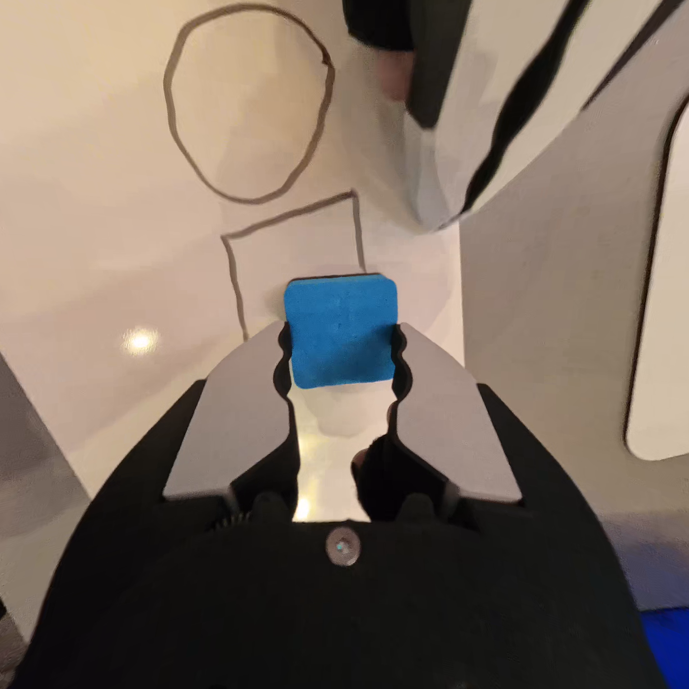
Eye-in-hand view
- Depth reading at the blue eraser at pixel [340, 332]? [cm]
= 13.4
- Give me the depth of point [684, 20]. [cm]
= 12.8
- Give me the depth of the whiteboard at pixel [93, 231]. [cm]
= 12.9
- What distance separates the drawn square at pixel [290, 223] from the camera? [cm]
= 13.7
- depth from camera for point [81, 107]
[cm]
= 11.5
